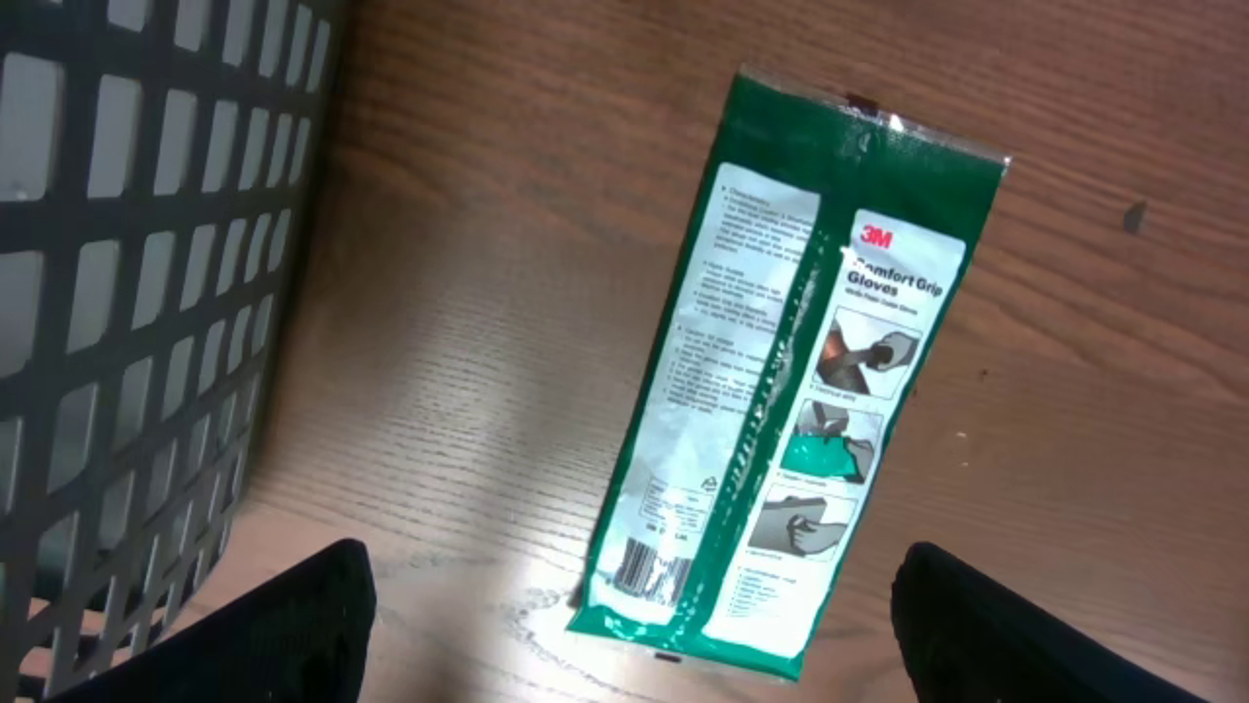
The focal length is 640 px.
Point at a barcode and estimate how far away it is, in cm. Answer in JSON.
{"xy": [652, 575], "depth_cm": 34.1}
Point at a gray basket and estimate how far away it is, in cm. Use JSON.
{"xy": [162, 90], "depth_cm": 14.7}
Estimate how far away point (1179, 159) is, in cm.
31.3
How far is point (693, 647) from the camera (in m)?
0.354
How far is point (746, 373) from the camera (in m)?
0.316
